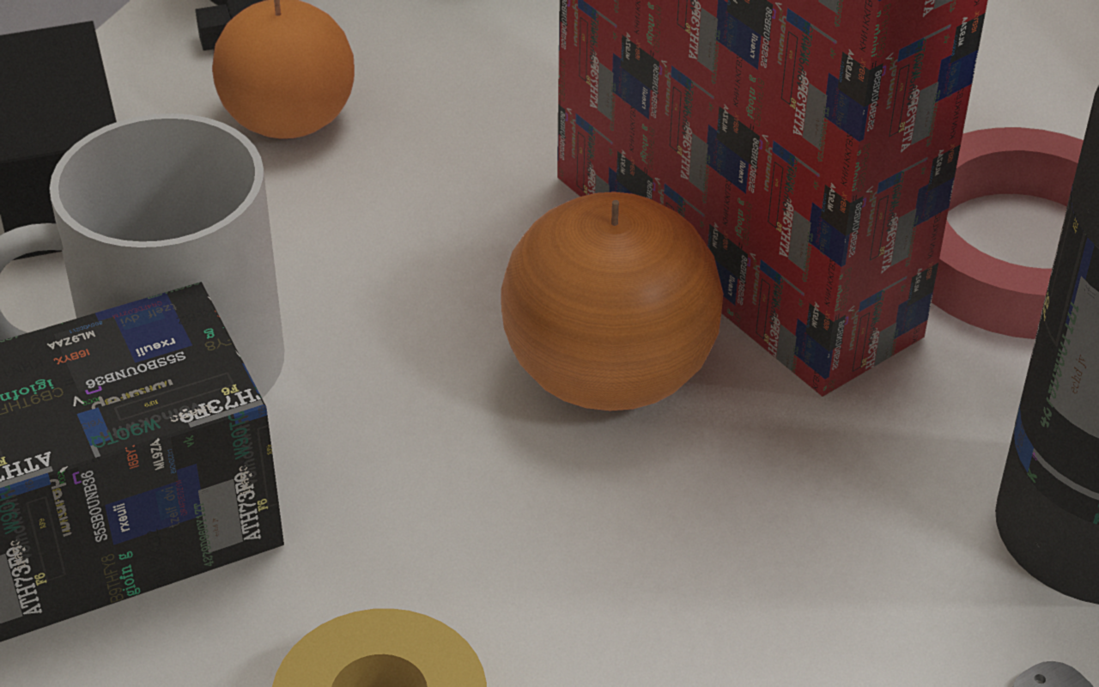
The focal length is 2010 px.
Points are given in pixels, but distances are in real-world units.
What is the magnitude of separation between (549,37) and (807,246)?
0.255m

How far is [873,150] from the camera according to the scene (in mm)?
706

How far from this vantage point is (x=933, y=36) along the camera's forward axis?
0.689 metres

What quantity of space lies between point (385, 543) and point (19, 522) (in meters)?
0.134

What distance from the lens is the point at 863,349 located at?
2.569 ft

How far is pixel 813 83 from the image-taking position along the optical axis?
2.311ft

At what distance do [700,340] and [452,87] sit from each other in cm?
24.1

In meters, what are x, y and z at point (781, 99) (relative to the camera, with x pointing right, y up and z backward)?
(0.083, 0.088, -0.723)

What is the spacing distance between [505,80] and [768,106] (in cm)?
22.8

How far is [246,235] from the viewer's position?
72.9 cm

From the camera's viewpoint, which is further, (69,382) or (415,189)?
(415,189)

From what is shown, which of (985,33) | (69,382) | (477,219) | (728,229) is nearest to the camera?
(69,382)

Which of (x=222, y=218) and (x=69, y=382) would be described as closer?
(x=69, y=382)

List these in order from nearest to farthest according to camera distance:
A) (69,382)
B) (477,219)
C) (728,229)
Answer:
(69,382) → (728,229) → (477,219)

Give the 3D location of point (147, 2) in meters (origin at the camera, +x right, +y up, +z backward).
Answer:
(-0.195, 0.166, -0.977)

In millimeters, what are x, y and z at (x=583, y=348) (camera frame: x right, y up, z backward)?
(12, -2, -730)

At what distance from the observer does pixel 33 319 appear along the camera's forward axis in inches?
32.05

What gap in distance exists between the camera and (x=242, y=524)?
2.332ft

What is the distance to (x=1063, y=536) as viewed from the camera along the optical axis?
69.8 centimetres

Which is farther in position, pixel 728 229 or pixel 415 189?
pixel 415 189

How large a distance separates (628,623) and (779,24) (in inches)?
8.52

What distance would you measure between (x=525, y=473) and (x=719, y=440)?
76 millimetres

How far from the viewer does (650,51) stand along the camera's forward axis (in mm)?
779
